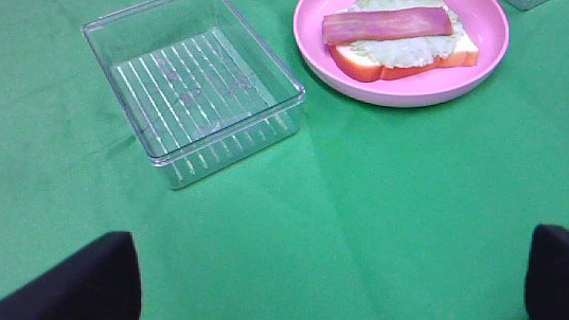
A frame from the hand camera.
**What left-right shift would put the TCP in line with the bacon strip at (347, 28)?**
0.8 inches right

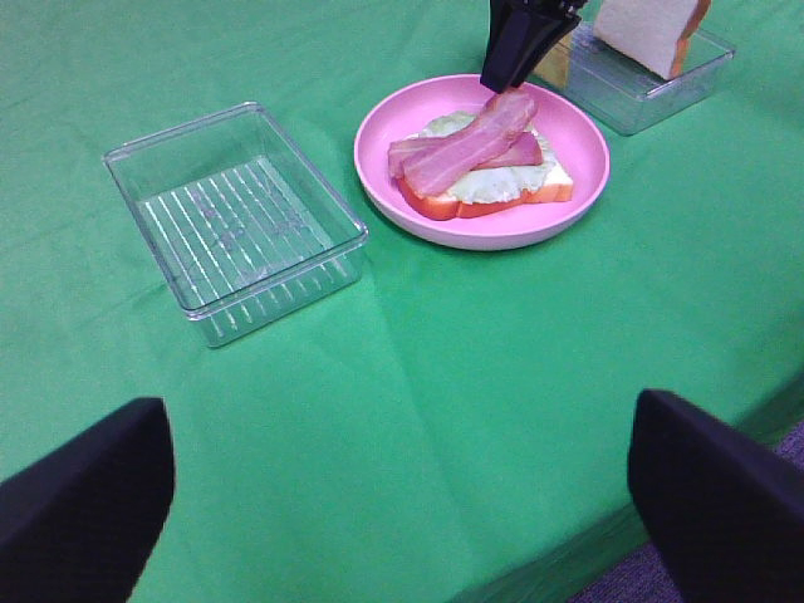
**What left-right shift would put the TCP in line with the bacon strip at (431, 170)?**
1.2 inches right

